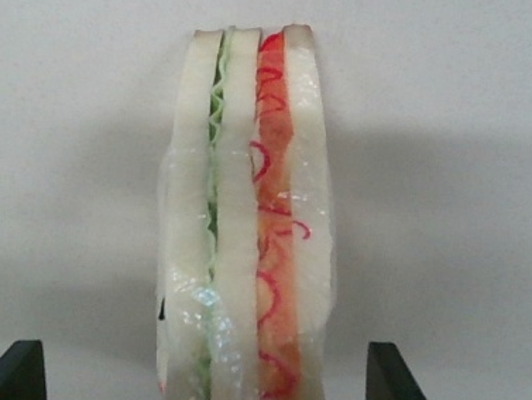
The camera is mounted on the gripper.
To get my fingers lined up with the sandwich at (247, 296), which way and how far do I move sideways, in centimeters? 1.1 centimeters to the right
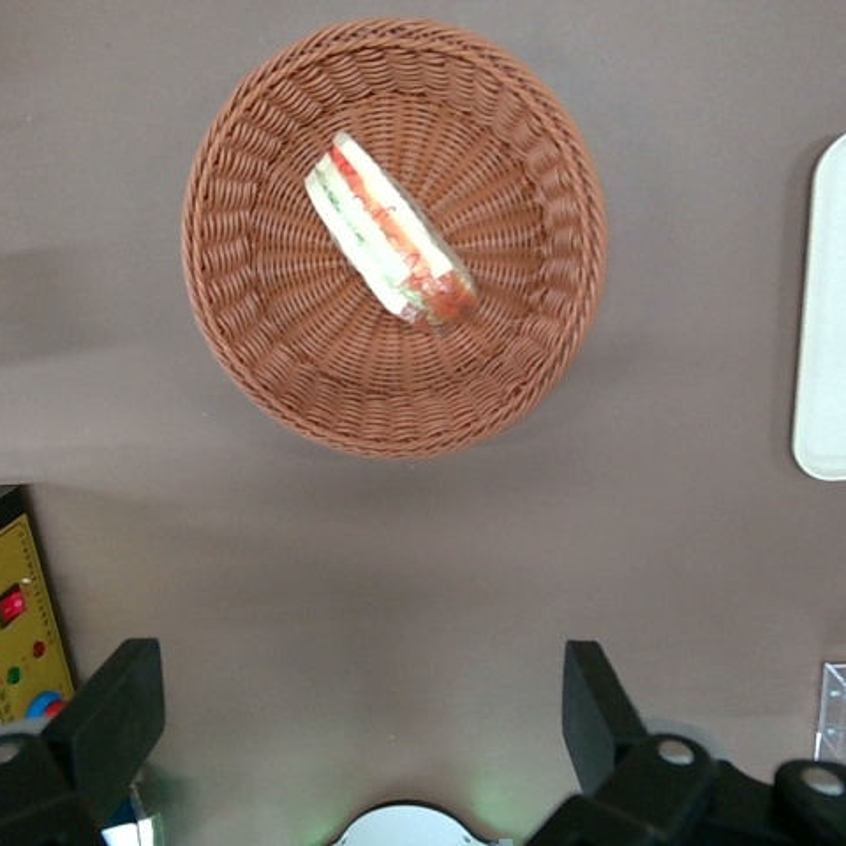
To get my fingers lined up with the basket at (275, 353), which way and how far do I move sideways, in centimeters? 9.7 centimeters to the left
